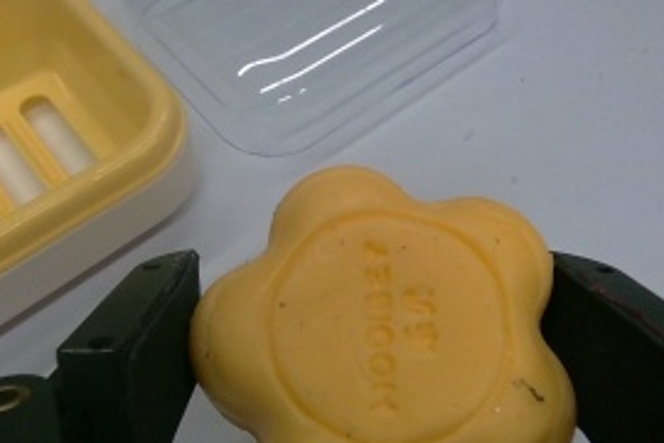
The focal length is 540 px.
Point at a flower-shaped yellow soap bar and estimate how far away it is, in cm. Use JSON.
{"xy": [377, 360], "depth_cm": 7.4}
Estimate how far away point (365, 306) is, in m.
0.076
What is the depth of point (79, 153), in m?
0.170
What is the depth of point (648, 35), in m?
0.209
